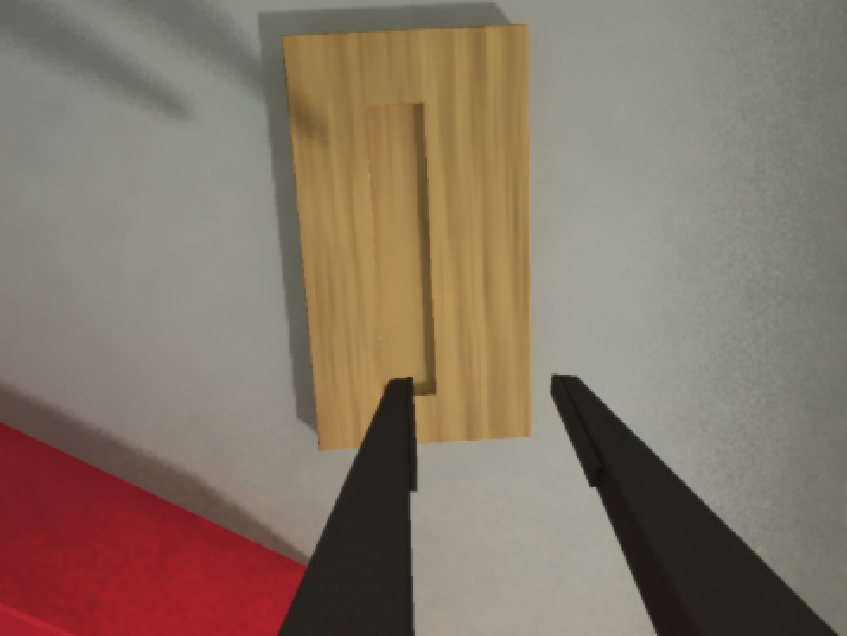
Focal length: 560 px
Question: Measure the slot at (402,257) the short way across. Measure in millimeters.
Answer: about 18 millimetres

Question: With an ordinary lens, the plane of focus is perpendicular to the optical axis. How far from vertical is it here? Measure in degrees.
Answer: about 76°

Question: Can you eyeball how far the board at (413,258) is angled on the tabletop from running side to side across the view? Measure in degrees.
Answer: about 87°

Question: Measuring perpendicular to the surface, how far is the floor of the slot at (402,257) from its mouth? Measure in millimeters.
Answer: about 4 millimetres

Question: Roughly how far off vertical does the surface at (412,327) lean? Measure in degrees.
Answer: about 90°

